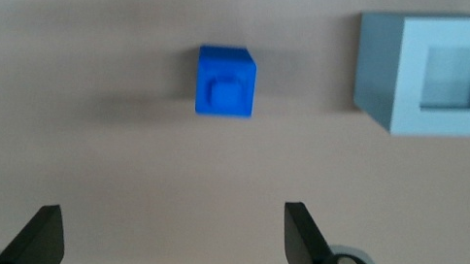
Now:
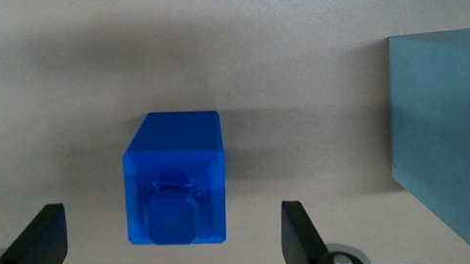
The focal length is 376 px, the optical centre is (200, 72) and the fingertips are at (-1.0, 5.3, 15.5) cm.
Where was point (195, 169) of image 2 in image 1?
[241, 71]
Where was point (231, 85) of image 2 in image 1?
[258, 33]
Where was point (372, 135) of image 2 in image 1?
[344, 73]
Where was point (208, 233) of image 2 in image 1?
[244, 107]
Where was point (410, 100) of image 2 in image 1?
[368, 51]
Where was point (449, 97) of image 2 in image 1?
[386, 47]
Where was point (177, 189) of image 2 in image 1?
[229, 82]
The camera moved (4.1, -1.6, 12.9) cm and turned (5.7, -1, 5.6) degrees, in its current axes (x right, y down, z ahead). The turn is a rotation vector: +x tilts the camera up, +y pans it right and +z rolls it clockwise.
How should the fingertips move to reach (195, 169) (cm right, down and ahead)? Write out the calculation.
Match in image 1: (241, 71)
Lens distortion: small
With the camera's turn undone = (241, 71) rotated by (-5.7, 1, -5.6) degrees = (249, 104)
Disparity in y = 104 − 169 = -65 px
Pixels from centre = 104 − 72 = 32 px
Depth = (focal length × move down − pixels from centre × move ahead) / disparity = (376 × (-1.6) − 32 × 12.9) / (-65) = (-601.6 − 412.8) / (-65) = -1014.4 / (-65) = 15.6 cm
Right of the camera = (x − centre x) × depth / focal length = (195 − 200) × 15.6 / 376 = -0.2 cm
Down from the camera = (y − centre y) × depth / focal length = (169 − 72) × 15.6 / 376 = 4.0 cm
From the fingertips = (right, down, depth) − fingertips = (-0.2, 4.0, 15.6) − (-1.0, 5.3, 15.5) = (0.8, -1.3, 0.1) cm
Would closing now pinch that exact spot? maybe
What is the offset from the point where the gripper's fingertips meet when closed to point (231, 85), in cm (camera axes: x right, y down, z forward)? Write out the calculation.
Match in image 1: (258, 33)
Lens distortion: small
With the camera's turn undone = (258, 33) rotated by (-5.7, 1, -5.6) degrees = (262, 65)
Disparity in x = 262 − 231 = 31 px
Pixels from centre = 262 − 200 = 62 px
Depth = (focal length × move right − pixels from centre × move ahead) / disparity = (376 × 4.1 − 62 × 12.9) / 31 = (1541.6 − 799.8) / 31 = 741.8 / 31 = 23.9 cm
Right of the camera = (x − centre x) × depth / focal length = (231 − 200) × 23.9 / 376 = 2.0 cm
Down from the camera = (y − centre y) × depth / focal length = (85 − 72) × 23.9 / 376 = 0.8 cm
From the fingertips = (right, down, depth) − fingertips = (2.0, 0.8, 23.9) − (-1.0, 5.3, 15.5) = (3.0, -4.5, 8.4) cm
Would closing now pinch that exact spot? no
